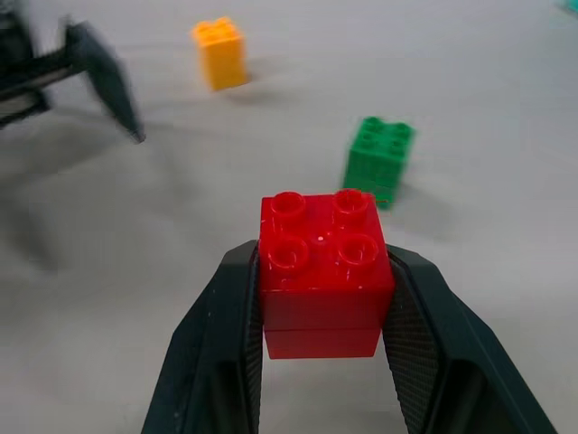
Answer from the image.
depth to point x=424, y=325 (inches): 2.5
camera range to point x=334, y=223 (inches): 3.4
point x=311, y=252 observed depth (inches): 3.2
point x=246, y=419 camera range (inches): 2.5
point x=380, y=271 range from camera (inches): 3.1
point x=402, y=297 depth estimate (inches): 2.9
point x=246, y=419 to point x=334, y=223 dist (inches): 1.8
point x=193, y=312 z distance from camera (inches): 2.7
